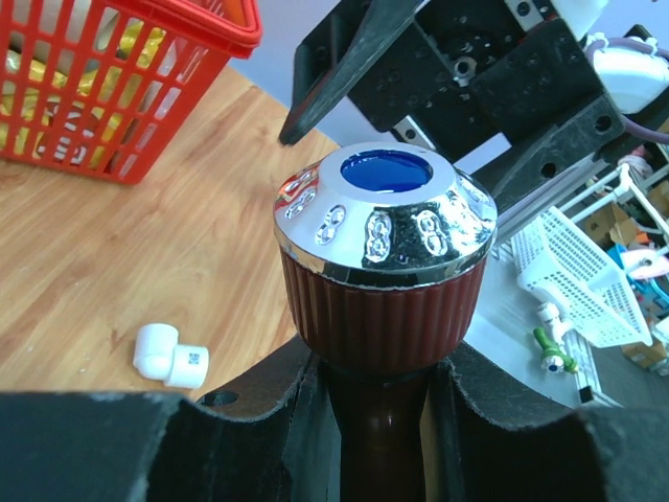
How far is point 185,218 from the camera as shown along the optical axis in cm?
53.7

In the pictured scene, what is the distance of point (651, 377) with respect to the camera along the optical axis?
315.6 centimetres

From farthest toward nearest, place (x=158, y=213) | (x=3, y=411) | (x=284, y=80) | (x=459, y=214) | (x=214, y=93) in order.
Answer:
(x=284, y=80) > (x=214, y=93) > (x=158, y=213) > (x=459, y=214) > (x=3, y=411)

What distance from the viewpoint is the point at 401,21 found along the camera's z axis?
17.8 centimetres

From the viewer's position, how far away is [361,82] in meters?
0.224

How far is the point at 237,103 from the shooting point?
718mm

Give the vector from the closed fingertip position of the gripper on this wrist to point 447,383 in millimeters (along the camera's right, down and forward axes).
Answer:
(7, 6, -65)

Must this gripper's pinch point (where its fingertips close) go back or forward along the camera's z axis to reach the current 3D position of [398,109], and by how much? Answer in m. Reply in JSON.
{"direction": "forward", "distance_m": 0.079}

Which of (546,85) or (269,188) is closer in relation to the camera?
(546,85)

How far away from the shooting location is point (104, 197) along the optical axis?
19.50 inches

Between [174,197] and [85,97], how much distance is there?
16.0cm

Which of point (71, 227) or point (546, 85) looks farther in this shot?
point (71, 227)

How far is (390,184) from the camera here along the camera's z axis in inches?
3.10

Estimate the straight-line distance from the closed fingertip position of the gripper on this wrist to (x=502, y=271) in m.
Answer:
0.807

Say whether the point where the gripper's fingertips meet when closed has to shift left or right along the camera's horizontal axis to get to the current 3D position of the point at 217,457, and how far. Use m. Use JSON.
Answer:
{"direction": "left", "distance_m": 0.025}

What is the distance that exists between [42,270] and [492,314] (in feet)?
2.131

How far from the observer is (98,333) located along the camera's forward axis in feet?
1.363

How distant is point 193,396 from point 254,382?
0.380 metres

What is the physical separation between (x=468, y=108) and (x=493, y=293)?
2.134 feet

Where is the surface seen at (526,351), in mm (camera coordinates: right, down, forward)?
(342, 180, 771)

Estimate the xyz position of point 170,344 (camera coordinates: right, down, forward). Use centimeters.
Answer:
(-14.0, 8.1, 40.7)

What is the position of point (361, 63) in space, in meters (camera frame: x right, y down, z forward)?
(0.011, -0.072, 0.175)

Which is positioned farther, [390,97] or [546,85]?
[390,97]

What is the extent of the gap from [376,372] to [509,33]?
0.191 meters

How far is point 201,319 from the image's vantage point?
476 mm

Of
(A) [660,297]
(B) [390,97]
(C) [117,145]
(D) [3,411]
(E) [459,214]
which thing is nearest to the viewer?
(D) [3,411]

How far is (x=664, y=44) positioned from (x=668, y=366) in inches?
137.79
